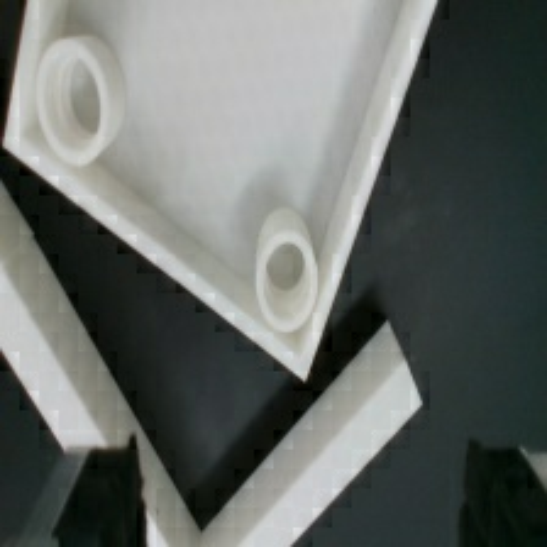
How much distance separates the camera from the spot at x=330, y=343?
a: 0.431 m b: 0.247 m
b

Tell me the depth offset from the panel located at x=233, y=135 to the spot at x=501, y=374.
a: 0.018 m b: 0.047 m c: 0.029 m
b

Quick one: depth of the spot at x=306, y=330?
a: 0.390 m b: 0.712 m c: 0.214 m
c

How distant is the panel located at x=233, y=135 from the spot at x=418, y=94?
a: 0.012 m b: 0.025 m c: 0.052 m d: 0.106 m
d

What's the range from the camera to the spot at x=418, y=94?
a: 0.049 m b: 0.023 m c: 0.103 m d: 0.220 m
d

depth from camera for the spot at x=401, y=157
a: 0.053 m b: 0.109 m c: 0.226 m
c

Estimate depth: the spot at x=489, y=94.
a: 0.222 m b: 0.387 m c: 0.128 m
a

